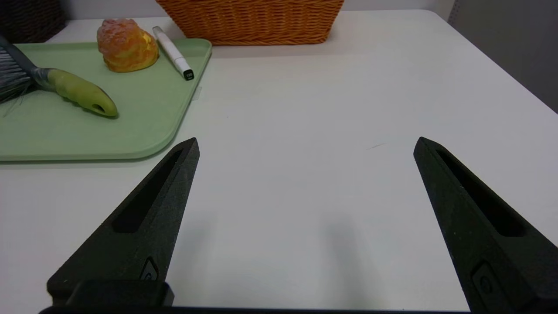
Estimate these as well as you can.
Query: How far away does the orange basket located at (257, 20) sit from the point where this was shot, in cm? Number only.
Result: 41.1
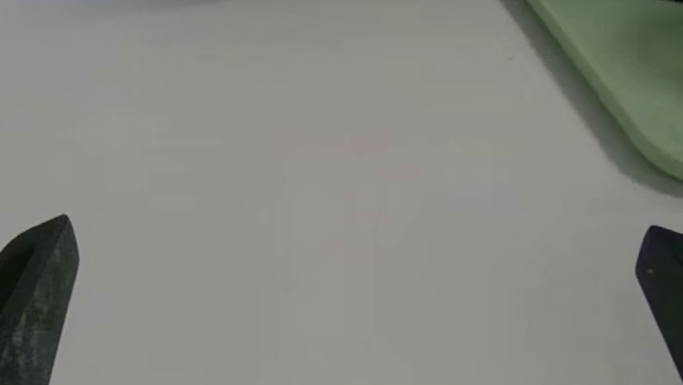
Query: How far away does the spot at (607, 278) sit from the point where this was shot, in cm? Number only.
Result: 27.4
